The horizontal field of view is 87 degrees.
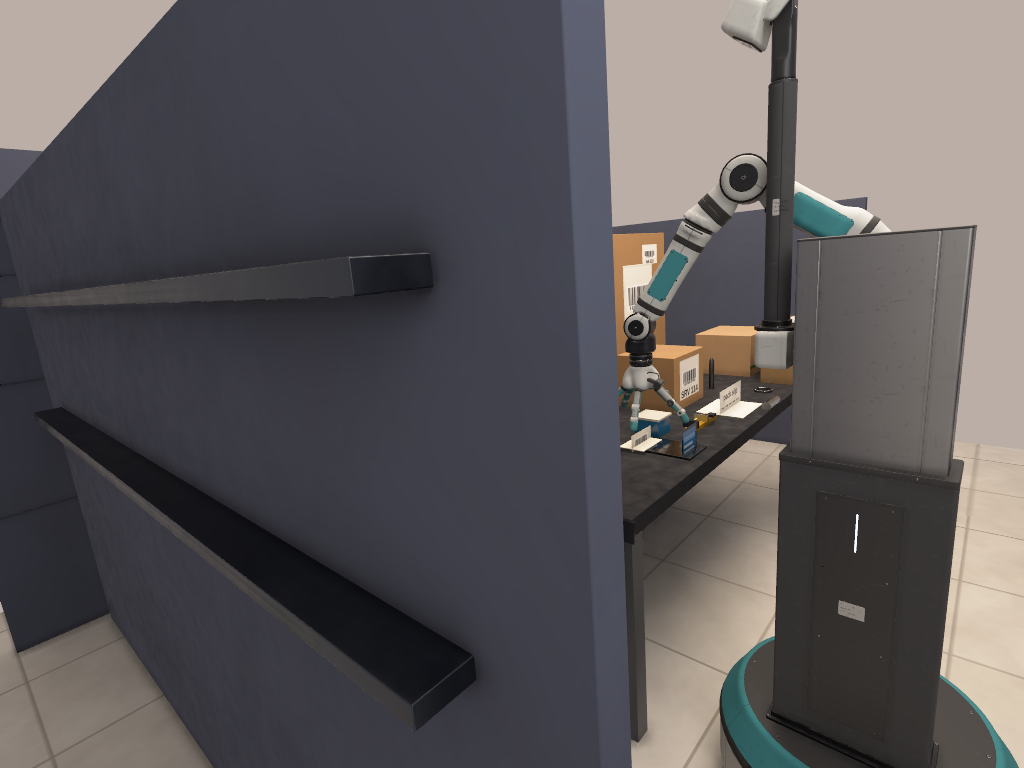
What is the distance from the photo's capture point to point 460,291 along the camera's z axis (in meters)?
0.45

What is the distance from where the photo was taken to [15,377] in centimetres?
205.3

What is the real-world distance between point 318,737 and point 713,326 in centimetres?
352.5

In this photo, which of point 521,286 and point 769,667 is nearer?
point 521,286

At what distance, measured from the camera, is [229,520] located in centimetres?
90.9

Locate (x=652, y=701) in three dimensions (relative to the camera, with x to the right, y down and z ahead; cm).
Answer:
(43.3, 97.8, 166.2)

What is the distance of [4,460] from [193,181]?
6.732 feet

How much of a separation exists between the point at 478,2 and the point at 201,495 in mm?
989

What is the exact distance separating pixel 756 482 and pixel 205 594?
111.84 inches

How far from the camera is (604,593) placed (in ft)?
1.43

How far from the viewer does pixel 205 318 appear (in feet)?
2.75

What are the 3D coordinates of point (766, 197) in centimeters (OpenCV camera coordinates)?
(52.7, -38.6, 111.8)

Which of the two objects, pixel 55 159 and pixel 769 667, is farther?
pixel 769 667

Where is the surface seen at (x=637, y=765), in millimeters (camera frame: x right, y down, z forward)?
(339, 1032, 1459)

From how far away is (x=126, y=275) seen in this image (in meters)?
1.07

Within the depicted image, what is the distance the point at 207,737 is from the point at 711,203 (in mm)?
1939

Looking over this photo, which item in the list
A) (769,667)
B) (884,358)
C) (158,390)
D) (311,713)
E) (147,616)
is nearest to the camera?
(311,713)

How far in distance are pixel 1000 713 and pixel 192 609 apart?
220.1 cm

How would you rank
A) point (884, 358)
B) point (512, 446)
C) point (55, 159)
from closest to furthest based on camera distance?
1. point (512, 446)
2. point (884, 358)
3. point (55, 159)

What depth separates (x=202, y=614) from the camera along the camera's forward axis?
49.32 inches

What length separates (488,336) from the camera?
0.44m

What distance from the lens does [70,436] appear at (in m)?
1.54

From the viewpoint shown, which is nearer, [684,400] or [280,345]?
[280,345]
